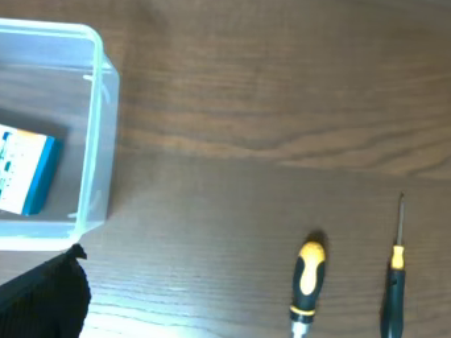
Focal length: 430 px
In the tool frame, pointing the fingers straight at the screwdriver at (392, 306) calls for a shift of 4.1in to the right and 10.5in down.
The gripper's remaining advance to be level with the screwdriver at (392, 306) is 9.7in.
